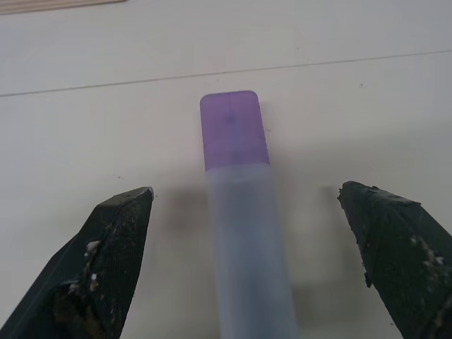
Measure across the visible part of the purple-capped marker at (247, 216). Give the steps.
Actual size ≈ 2.7 cm
Endpoints: (211, 220), (278, 214)
Apparent size = √((278 − 211)² + (220 − 214)²) = 67 px
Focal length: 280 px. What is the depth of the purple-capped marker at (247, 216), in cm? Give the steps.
Distance from the camera = focal length × actual size / apparent size = 280 × 2.7 / 67 = 11.3 cm
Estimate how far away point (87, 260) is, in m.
0.061
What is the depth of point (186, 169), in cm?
13.3
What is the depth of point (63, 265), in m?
0.060
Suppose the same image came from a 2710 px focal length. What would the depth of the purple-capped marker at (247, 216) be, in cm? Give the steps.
Distance from the camera = focal length × actual size / apparent size = 2710 × 2.7 / 67 = 109.2 cm
